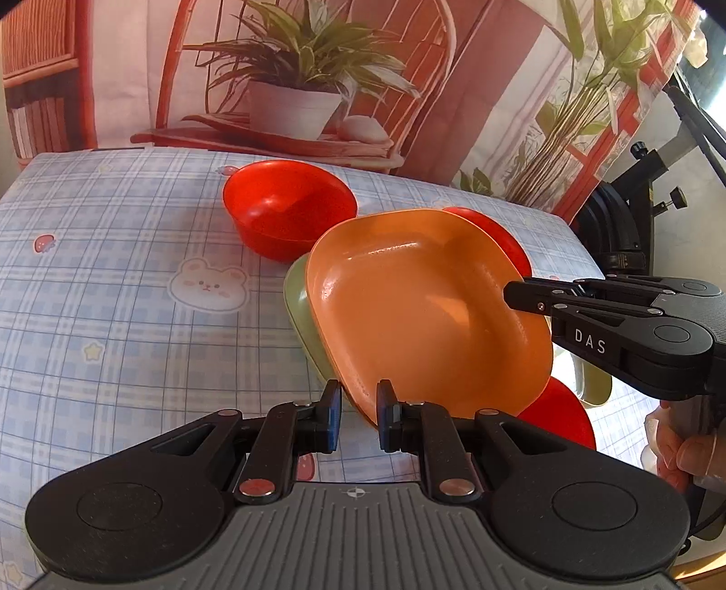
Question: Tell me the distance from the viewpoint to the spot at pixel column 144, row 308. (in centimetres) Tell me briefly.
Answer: Around 22.8 centimeters.

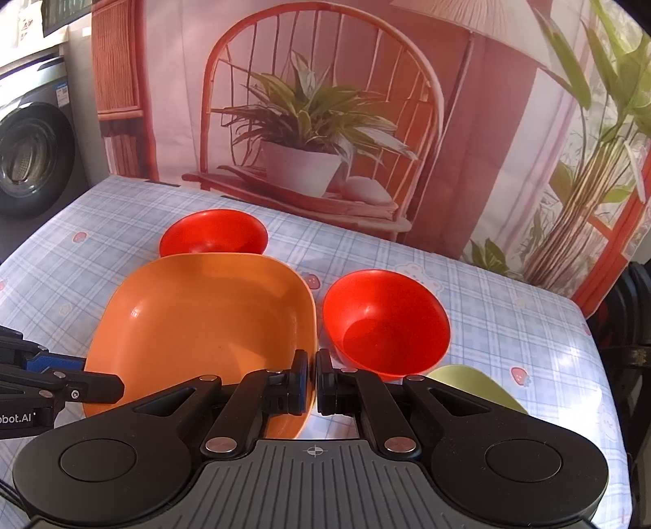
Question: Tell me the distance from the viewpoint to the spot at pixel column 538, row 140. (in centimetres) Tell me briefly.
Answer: Around 33.6 centimeters.

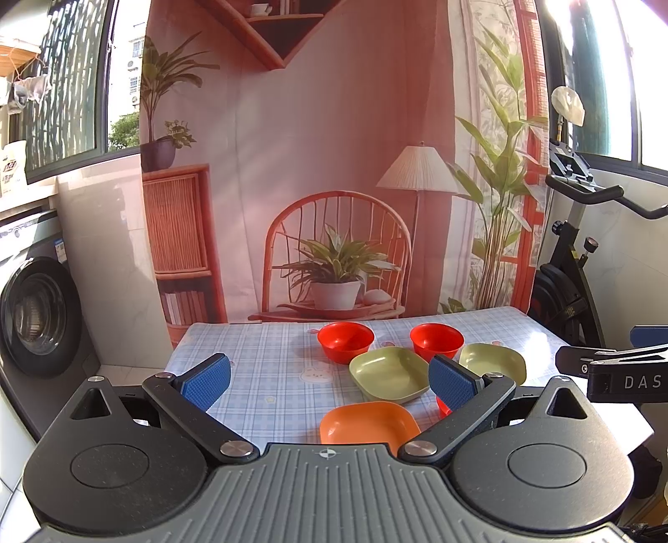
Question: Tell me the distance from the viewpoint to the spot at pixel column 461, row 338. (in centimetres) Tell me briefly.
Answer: Around 61.6 centimeters.

